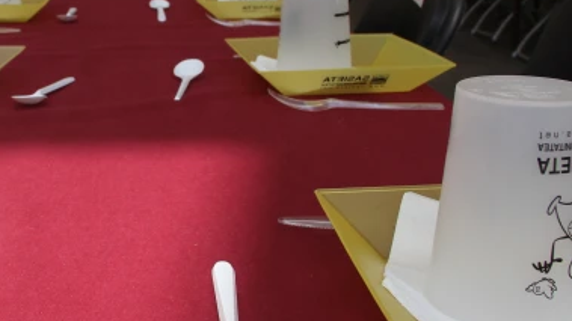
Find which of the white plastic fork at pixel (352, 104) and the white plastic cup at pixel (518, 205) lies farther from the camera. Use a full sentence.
Depth comparison of the white plastic fork at pixel (352, 104) and the white plastic cup at pixel (518, 205): the farther is the white plastic fork.
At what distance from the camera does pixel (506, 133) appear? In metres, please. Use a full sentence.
From where the picture was taken, pixel (506, 133) is about 0.66 m away.
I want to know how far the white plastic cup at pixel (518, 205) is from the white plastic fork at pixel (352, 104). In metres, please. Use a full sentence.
distance from the white plastic cup at pixel (518, 205) to the white plastic fork at pixel (352, 104) is roughly 0.42 m
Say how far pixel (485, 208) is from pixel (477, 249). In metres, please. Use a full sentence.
The direct distance between pixel (485, 208) and pixel (477, 249) works out to 0.02 m.
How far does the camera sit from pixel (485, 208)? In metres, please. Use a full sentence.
In camera coordinates, pixel (485, 208) has a depth of 0.67 m.
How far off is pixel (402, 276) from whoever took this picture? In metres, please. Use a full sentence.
The camera depth at pixel (402, 276) is 0.73 m.
